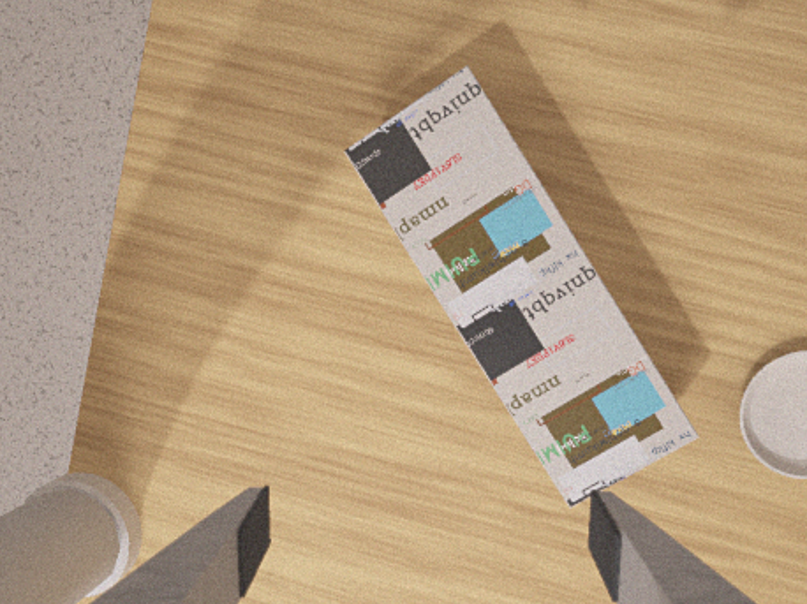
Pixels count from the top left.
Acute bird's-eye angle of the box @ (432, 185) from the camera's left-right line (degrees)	57
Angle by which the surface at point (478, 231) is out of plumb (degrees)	90
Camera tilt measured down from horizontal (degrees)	80
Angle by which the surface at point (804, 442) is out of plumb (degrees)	90
